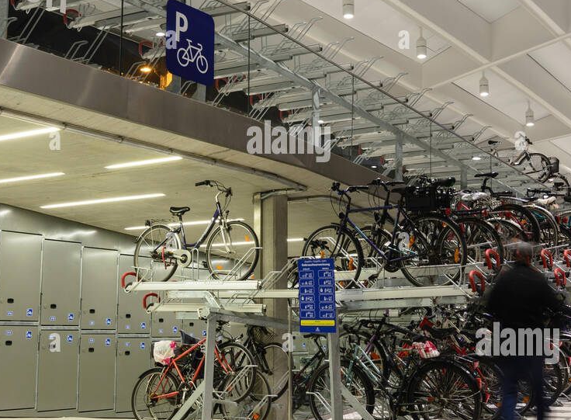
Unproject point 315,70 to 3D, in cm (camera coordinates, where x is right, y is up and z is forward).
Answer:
(39, 181, 1031)

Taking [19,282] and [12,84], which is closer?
[12,84]

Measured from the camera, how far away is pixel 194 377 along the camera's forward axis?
10649 millimetres

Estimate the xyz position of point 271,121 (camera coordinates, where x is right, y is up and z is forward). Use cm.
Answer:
(-18, 110, 995)

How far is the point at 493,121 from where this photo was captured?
21.4m

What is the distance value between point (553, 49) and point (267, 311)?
1073cm

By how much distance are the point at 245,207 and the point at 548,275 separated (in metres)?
4.94

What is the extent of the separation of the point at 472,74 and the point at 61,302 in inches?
403

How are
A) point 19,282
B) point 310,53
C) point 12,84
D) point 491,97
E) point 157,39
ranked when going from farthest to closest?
point 491,97, point 19,282, point 310,53, point 157,39, point 12,84

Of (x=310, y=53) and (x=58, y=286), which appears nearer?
(x=310, y=53)

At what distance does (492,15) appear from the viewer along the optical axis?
16366 millimetres

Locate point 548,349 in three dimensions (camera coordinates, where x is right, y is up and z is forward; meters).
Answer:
(2.20, -1.16, 6.72)

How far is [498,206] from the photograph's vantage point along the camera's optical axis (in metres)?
9.87

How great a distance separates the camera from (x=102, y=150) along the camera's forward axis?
8.79 meters

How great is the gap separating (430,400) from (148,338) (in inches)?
360

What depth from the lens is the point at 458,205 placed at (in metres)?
9.41

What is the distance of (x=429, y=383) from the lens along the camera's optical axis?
26.1 feet

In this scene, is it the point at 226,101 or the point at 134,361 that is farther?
the point at 134,361

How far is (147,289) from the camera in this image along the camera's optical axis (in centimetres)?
1024

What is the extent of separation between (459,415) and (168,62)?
14.9 ft

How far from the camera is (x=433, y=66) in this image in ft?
57.5

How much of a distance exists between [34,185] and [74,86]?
407 centimetres

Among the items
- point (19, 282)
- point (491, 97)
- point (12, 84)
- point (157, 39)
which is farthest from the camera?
point (491, 97)
